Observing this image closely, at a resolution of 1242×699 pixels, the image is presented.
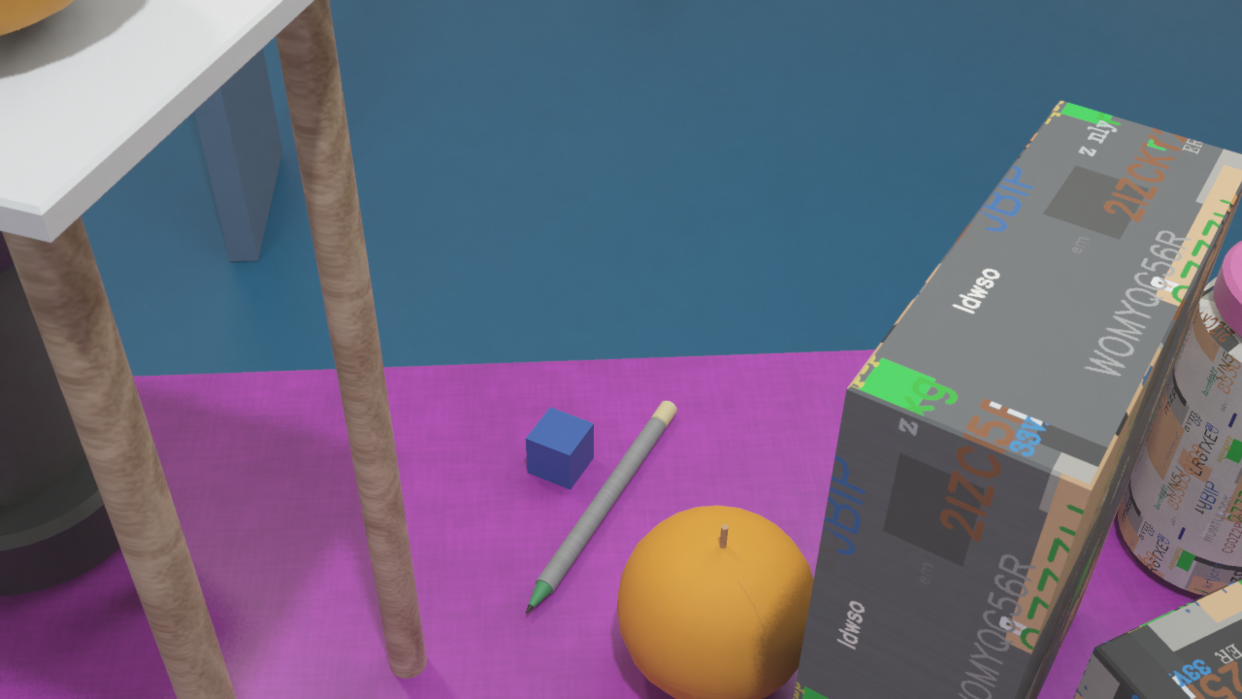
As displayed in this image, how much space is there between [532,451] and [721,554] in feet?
0.444

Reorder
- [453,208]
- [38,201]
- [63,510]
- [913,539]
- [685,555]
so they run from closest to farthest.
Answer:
[38,201] → [913,539] → [685,555] → [63,510] → [453,208]

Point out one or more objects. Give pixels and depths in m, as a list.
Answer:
- pen (602, 504): 0.563 m

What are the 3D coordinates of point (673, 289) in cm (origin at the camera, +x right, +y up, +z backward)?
(6.8, 7.7, -171.1)

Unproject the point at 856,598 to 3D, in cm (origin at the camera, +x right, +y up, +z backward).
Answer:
(6.4, -6.7, -35.8)

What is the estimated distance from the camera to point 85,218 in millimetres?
1811

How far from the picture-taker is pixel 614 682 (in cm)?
50.7

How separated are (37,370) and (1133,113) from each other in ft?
6.169

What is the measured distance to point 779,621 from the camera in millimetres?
461

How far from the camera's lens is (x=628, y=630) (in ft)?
1.564

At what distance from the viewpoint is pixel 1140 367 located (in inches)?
12.64

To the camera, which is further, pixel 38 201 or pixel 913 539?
pixel 913 539

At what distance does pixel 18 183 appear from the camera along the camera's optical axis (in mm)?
238

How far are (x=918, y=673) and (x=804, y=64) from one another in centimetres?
187.6

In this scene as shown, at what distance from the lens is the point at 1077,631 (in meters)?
0.527

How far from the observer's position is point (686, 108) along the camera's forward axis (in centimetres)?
203.9

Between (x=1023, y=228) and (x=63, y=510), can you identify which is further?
(x=63, y=510)

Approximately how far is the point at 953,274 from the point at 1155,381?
6.7cm
